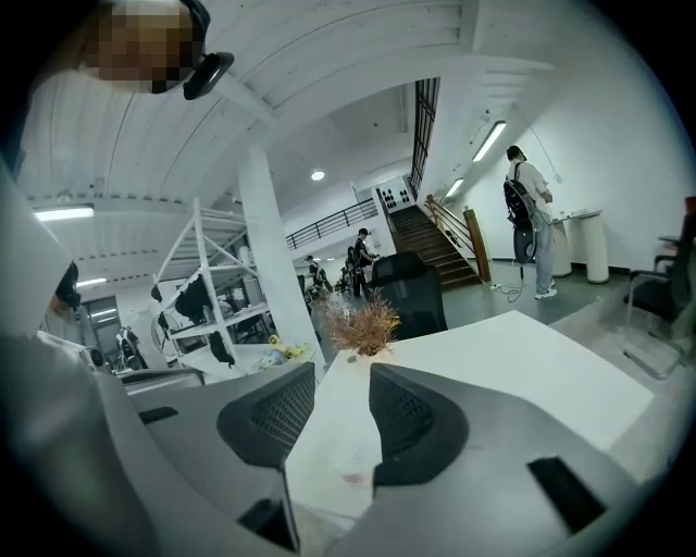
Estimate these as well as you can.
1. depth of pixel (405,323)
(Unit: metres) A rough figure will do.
1.05m
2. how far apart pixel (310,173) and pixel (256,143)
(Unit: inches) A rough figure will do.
203in
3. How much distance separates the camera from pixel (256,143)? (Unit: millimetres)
1244mm
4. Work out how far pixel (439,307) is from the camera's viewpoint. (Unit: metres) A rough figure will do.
0.96m
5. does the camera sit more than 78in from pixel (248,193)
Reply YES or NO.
NO
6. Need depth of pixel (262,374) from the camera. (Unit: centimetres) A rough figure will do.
8cm
